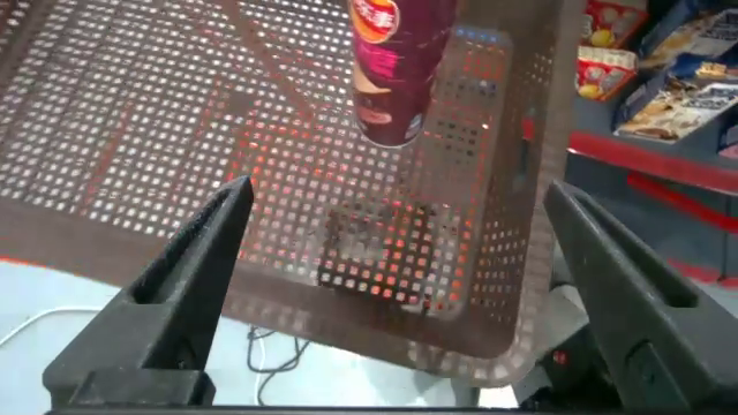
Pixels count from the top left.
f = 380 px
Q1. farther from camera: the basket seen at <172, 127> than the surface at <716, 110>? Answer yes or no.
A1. no

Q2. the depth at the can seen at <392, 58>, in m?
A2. about 0.216 metres

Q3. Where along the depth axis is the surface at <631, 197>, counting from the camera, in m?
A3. about 1.047 metres

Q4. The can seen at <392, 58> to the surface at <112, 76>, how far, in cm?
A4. about 29.7 centimetres

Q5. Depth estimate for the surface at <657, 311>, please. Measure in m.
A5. about 0.078 metres

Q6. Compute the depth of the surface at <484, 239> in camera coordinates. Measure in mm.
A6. about 318 millimetres

